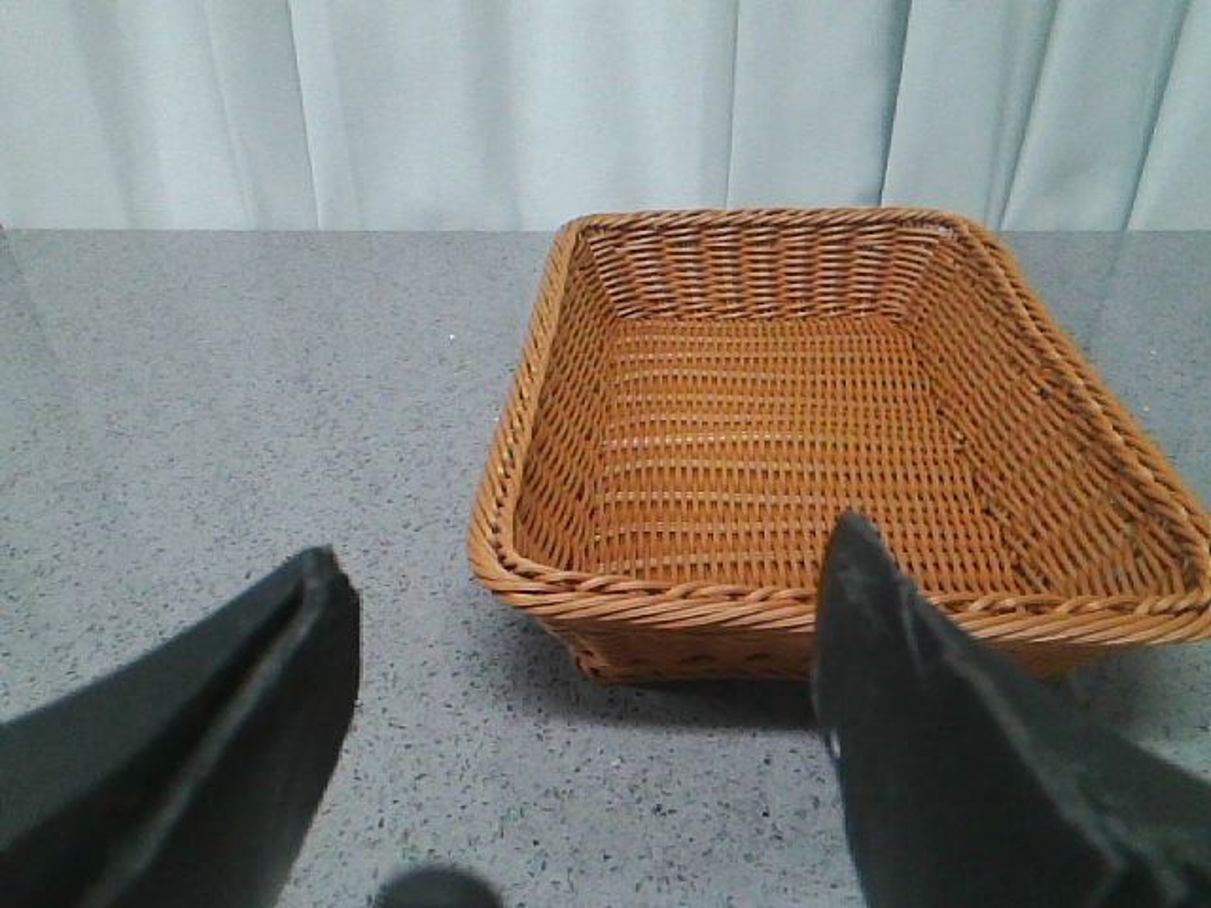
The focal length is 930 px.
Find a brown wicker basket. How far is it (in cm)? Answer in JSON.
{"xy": [738, 377], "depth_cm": 50.1}
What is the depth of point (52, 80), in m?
0.67
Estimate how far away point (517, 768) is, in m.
0.30
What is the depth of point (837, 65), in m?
0.64
